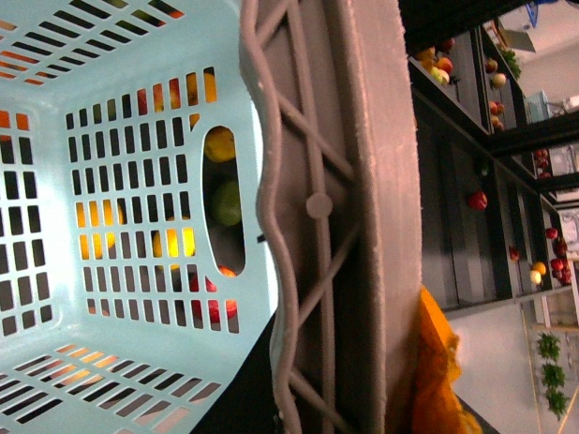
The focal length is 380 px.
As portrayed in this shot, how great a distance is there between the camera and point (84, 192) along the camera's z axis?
314mm

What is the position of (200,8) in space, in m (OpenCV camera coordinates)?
(-0.054, -0.125, 0.225)

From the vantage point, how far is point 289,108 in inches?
2.72

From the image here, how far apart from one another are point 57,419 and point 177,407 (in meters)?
0.075

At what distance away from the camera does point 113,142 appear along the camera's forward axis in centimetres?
29.9

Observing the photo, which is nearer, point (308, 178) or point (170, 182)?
point (308, 178)

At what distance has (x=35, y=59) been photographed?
26.3 centimetres

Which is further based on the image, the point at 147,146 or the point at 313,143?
the point at 147,146

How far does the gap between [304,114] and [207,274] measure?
0.219 meters

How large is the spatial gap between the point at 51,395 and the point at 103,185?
0.159 meters

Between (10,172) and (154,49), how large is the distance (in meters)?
0.151

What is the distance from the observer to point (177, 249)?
289 mm

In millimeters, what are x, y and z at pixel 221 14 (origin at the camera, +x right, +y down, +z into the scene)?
(-41, -123, 227)

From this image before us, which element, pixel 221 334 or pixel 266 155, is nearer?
pixel 266 155

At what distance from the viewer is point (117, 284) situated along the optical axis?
1.037 ft

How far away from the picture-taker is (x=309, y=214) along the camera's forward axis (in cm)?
7.1

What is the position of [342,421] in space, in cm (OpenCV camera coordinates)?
(1.0, 4.0, 7.2)

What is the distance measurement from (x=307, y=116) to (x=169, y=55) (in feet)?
0.758

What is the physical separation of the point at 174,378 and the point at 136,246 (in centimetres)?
10.7

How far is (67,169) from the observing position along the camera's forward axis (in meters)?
0.315

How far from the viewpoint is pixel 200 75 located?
0.258 metres
